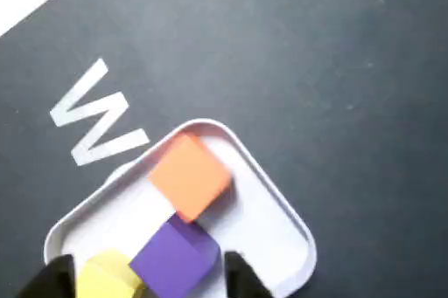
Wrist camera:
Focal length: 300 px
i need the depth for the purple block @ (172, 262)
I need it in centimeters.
About 11.8 centimeters from the camera.

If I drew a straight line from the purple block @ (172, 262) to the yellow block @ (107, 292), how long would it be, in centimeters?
roughly 3.0 centimeters

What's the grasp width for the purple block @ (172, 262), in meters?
0.034 meters wide.

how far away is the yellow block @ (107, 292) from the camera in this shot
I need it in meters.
The yellow block @ (107, 292) sits about 0.122 meters away.

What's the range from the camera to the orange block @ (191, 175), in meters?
The depth is 0.122 meters.

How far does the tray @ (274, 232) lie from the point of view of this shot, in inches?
Its depth is about 5.5 inches.

